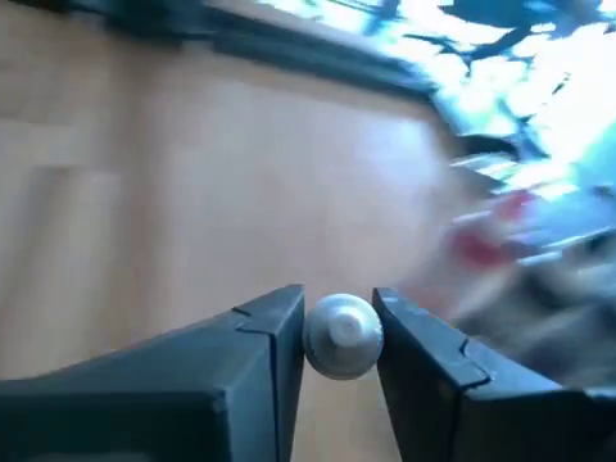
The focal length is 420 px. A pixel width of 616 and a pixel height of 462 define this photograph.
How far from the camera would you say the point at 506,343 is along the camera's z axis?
0.267m

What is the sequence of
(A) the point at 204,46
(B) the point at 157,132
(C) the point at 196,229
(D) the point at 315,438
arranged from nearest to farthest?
(D) the point at 315,438
(C) the point at 196,229
(B) the point at 157,132
(A) the point at 204,46

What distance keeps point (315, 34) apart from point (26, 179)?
0.388 meters

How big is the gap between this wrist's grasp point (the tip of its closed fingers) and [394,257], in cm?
22.6

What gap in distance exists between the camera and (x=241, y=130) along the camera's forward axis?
0.377 metres

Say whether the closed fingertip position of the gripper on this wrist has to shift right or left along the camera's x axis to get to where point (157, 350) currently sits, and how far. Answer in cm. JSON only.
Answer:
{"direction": "left", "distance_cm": 3.1}

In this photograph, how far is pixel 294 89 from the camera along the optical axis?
0.458 meters

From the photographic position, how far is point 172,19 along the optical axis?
0.435m

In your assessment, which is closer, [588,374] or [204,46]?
[588,374]

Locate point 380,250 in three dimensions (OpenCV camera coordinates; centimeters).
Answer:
(5.7, 1.6, 32.7)

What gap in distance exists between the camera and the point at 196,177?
316 millimetres

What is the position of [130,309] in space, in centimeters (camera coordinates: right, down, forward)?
(-9.9, 4.4, 22.9)

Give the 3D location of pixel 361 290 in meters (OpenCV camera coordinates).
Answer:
(0.037, 0.042, 0.292)

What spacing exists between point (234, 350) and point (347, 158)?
353 mm

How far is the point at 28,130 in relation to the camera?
294 millimetres

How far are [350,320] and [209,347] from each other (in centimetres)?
3.4

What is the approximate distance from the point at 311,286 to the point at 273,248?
3.9cm

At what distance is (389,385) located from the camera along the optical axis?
89mm

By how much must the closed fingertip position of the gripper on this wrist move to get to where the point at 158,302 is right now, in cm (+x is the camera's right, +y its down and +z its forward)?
(-9.6, 2.2, 12.8)

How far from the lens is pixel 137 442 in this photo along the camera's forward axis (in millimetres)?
36

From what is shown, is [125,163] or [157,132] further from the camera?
[157,132]

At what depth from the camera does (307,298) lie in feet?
0.897

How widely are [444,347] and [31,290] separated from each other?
0.226m

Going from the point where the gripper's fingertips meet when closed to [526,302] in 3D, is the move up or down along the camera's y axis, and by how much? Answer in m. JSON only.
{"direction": "down", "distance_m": 0.025}

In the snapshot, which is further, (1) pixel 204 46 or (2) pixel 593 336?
(1) pixel 204 46

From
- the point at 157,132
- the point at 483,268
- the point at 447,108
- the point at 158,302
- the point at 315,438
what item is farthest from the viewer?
the point at 447,108

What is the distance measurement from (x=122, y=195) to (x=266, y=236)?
4.02 inches
